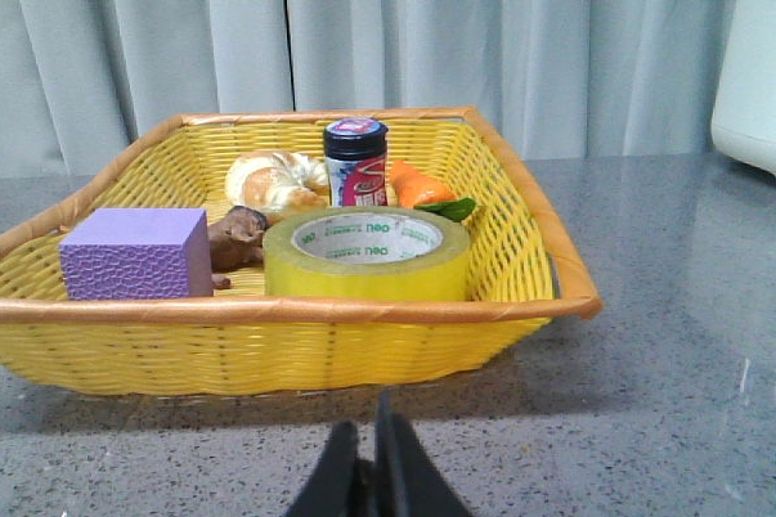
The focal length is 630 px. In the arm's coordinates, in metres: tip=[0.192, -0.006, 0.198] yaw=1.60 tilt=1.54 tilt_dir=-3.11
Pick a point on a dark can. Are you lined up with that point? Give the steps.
Dark can: at (355, 161)
Spot straight below the gripper: below the picture
Error right in the picture ≈ -0.009 m
Error up in the picture ≈ 0.371 m
Picture right, in the arm's axes = (cos(yaw), sin(yaw)) = (cos(1.60), sin(1.60)) = (-0.029, 1.000)
Picture up, in the arm's axes = (-sin(yaw), cos(yaw)) = (-1.000, -0.029)
Move = error right · picture right + error up · picture up = -0.009 · (-0.029, 1.000) + 0.371 · (-1.000, -0.029) = (-0.371, -0.020) m
New position = tip + move = (0.192, -0.006) + (-0.371, -0.020) = (-0.179, -0.026) m
Length of the move = √((-0.371)² + (-0.020)²) = 0.372 m
Lined up (within 0.02 m)? 0.372 ≥ 0.02, so no
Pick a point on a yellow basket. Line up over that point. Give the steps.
Yellow basket: at (274, 341)
Spot straight below the gripper: below the picture
Error right in the picture ≈ -0.044 m
Error up in the picture ≈ 0.146 m
Picture right, in the arm's axes = (cos(yaw), sin(yaw)) = (cos(1.60), sin(1.60)) = (-0.029, 1.000)
Picture up, in the arm's axes = (-sin(yaw), cos(yaw)) = (-1.000, -0.029)
Move = error right · picture right + error up · picture up = -0.044 · (-0.029, 1.000) + 0.146 · (-1.000, -0.029) = (-0.145, -0.048) m
New position = tip + move = (0.192, -0.006) + (-0.145, -0.048) = (0.047, -0.054) m
Length of the move = √((-0.145)² + (-0.048)²) = 0.153 m
Lined up before moving (within 0.02 m)? 0.153 ≥ 0.02, so no
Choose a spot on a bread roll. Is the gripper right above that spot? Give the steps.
Bread roll: at (274, 180)
Spot straight below the gripper: below the picture
Error right in the picture ≈ -0.073 m
Error up in the picture ≈ 0.396 m
Picture right, in the arm's axes = (cos(yaw), sin(yaw)) = (cos(1.60), sin(1.60)) = (-0.029, 1.000)
Picture up, in the arm's axes = (-sin(yaw), cos(yaw)) = (-1.000, -0.029)
Move = error right · picture right + error up · picture up = -0.073 · (-0.029, 1.000) + 0.396 · (-1.000, -0.029) = (-0.394, -0.084) m
New position = tip + move = (0.192, -0.006) + (-0.394, -0.084) = (-0.202, -0.090) m
Length of the move = √((-0.394)² + (-0.084)²) = 0.403 m
Lined up (within 0.02 m)? 0.403 ≥ 0.02, so no
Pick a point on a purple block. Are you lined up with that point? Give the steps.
Purple block: at (135, 253)
Spot straight below the gripper: below the picture
Error right in the picture ≈ -0.115 m
Error up in the picture ≈ 0.199 m
Picture right, in the arm's axes = (cos(yaw), sin(yaw)) = (cos(1.60), sin(1.60)) = (-0.029, 1.000)
Picture up, in the arm's axes = (-sin(yaw), cos(yaw)) = (-1.000, -0.029)
Move = error right · picture right + error up · picture up = -0.115 · (-0.029, 1.000) + 0.199 · (-1.000, -0.029) = (-0.196, -0.121) m
New position = tip + move = (0.192, -0.006) + (-0.196, -0.121) = (-0.004, -0.127) m
Length of the move = √((-0.196)² + (-0.121)²) = 0.230 m
Lined up (within 0.02 m)? 0.230 ≥ 0.02, so no
